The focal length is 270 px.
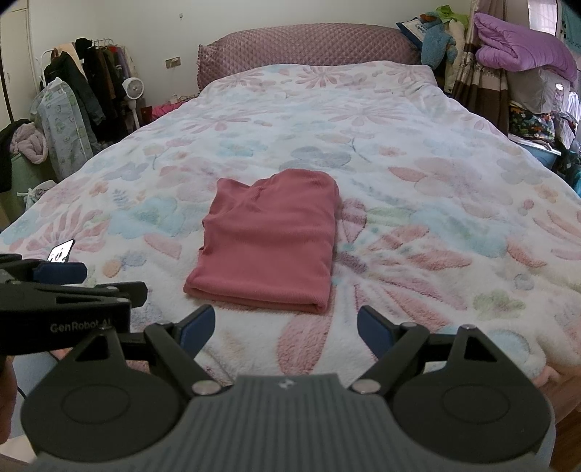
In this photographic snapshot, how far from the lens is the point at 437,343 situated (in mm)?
79

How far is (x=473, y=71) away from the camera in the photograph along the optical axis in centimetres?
123.8

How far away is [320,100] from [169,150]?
2.548 feet

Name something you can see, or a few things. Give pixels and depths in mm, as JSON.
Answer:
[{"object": "quilted headboard", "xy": [309, 47], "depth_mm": 1696}, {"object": "clothes rack", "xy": [84, 91], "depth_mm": 1447}, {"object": "fan", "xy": [131, 87], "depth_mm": 1907}]

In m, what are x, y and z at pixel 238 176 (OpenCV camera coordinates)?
(-0.114, -0.154, 0.601)

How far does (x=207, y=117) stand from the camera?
1162 millimetres

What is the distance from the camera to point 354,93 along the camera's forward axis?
133.0 centimetres

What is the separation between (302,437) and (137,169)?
0.862 metres

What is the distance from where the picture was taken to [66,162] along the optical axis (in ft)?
4.781

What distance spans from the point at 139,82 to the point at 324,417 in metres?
2.858

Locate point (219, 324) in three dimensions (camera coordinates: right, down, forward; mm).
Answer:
(-76, 88, 283)

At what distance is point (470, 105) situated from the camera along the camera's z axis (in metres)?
1.365

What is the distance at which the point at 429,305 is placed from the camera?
11.05 inches

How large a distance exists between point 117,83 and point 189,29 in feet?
2.772

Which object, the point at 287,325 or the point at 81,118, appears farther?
the point at 81,118

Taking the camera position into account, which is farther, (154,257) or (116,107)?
(116,107)

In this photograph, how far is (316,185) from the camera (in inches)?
16.72

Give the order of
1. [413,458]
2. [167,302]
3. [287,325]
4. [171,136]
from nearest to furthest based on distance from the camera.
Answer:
[413,458] < [287,325] < [167,302] < [171,136]
